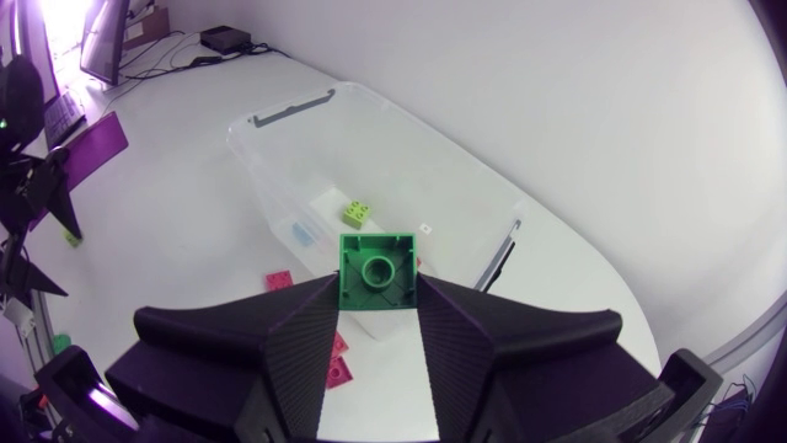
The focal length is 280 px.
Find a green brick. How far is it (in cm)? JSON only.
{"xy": [378, 271], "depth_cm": 11.0}
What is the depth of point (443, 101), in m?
0.599
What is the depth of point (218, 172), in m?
0.429
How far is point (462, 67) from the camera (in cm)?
52.0
